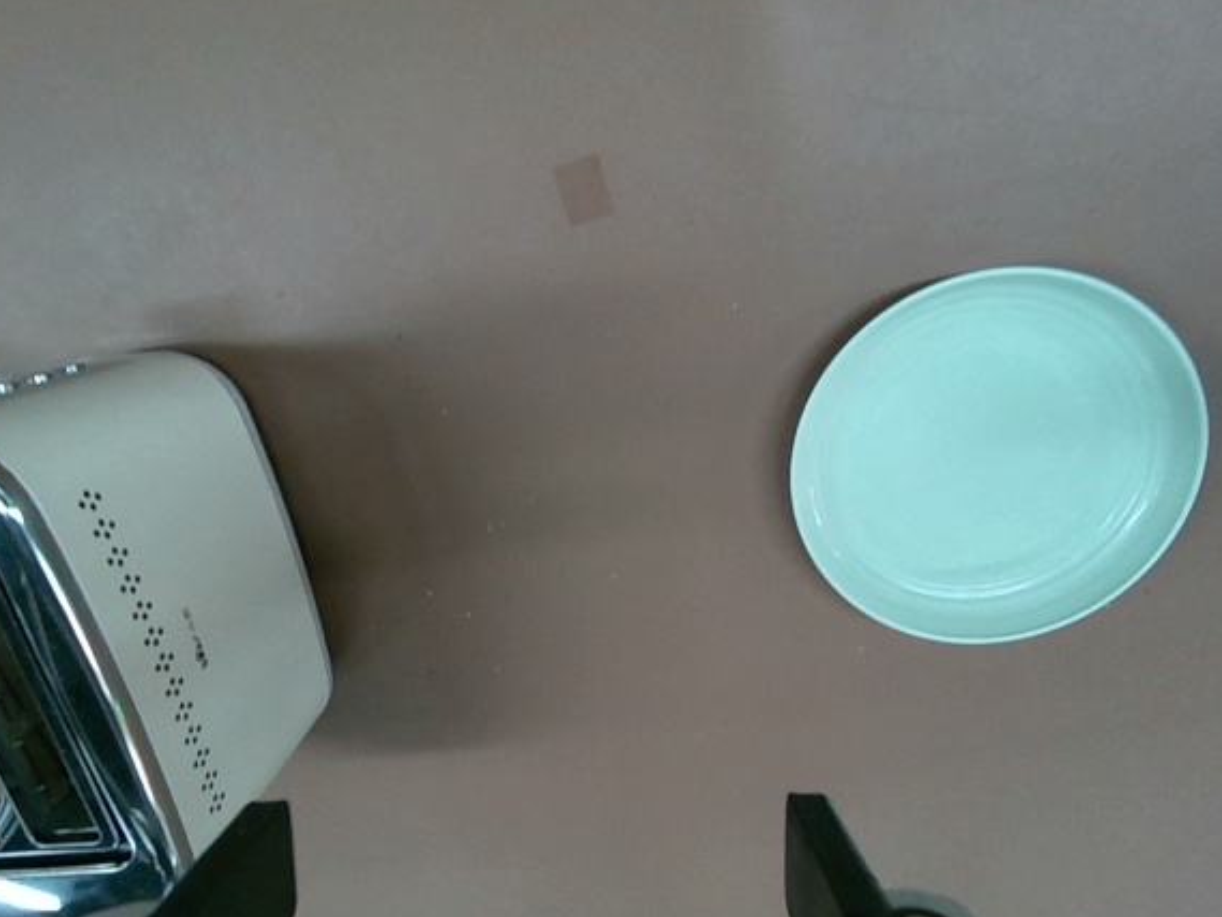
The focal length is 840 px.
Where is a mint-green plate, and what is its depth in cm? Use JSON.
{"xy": [999, 458], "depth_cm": 43.0}
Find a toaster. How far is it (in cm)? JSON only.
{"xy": [110, 619], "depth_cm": 34.5}
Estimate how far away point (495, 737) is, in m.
0.546
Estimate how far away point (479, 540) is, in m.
0.493
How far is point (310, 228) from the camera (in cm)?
43.9
